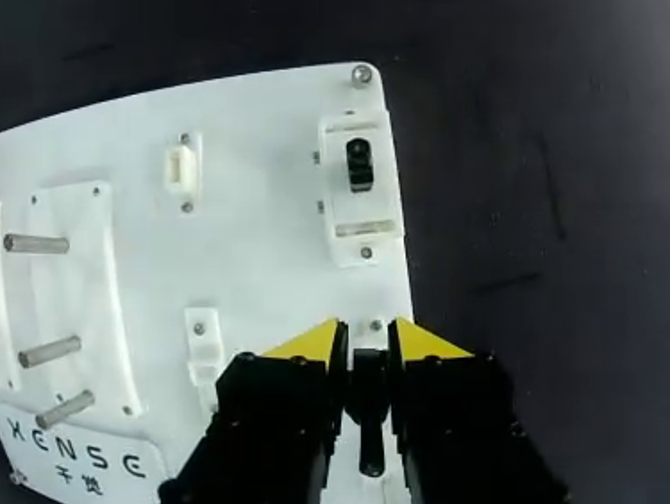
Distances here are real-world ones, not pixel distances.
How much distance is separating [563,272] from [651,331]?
85mm

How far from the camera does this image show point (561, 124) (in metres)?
0.169

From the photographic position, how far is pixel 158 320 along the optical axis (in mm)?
166

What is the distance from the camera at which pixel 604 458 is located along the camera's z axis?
6.75 inches

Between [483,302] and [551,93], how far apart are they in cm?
12.0

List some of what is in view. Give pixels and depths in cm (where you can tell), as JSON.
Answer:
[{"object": "board", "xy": [263, 215], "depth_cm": 16.3}, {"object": "slim black plug", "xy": [368, 397]}, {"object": "black socket", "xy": [358, 165], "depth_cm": 12.0}]

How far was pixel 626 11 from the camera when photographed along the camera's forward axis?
165 mm

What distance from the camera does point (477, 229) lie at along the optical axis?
0.171 m

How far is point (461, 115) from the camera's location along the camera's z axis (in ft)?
0.557

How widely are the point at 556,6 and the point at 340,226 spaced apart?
194mm

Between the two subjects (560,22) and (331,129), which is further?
(560,22)

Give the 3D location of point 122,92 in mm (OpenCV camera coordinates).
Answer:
(-122, -82, 173)

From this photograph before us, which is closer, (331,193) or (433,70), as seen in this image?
(331,193)

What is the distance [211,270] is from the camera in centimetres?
16.5

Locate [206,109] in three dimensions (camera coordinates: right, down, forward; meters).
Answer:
(-0.063, -0.065, 0.164)

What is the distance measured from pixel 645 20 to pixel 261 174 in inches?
11.29

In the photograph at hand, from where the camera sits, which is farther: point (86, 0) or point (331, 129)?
point (86, 0)

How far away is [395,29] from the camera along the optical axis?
170 millimetres
